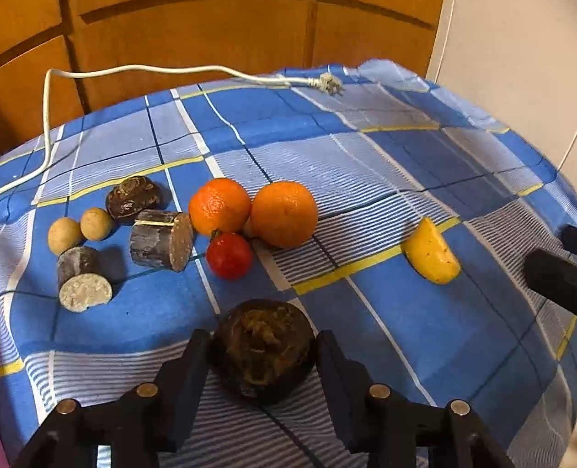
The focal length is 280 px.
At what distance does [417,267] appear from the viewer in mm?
174

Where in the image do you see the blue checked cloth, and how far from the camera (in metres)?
(356, 164), 0.259 metres

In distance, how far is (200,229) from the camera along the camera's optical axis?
16.2 centimetres

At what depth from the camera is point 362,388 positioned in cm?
7.5

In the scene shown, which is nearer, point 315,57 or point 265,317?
point 265,317

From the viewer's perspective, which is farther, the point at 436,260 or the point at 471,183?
the point at 471,183

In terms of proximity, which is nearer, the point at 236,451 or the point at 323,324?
the point at 236,451

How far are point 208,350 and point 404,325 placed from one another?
111mm

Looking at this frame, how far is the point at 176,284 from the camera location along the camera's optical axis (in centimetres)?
15.3

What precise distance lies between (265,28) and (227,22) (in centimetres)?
6.7

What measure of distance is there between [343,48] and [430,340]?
1.789 ft

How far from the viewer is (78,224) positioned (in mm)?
158

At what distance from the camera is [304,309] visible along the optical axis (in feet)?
0.498

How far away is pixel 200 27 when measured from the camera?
13.09 inches

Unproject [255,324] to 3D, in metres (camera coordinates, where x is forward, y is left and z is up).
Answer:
(0.109, 0.013, -0.037)

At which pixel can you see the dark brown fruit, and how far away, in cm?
(264, 350), 10.2 cm

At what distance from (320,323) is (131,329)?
0.104 meters

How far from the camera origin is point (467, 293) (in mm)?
167

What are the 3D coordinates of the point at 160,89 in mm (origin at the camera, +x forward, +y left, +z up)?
(367, 193, 235)

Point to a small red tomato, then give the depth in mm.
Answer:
(227,254), 149 mm
